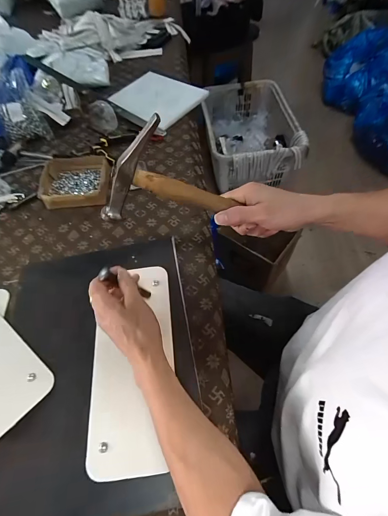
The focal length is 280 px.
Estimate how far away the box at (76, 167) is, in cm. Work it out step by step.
Edges: (39, 182), (109, 182)
Physical size ≈ 16.1 cm
Size in the image = 109 - 39 = 70 px
Distance = focal length · physical size / size in the image = 280 · 16.1 / 70 = 64.4 cm
